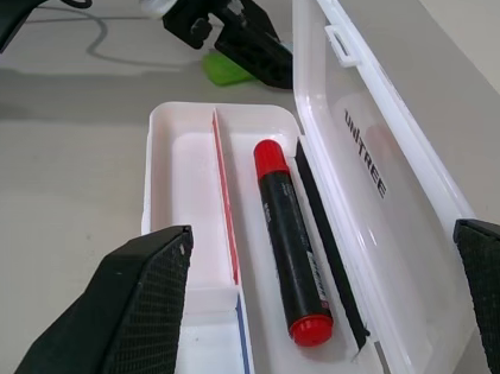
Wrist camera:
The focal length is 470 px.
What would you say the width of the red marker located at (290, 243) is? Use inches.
roughly 0.7 in
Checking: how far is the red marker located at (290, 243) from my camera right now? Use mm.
roughly 214 mm
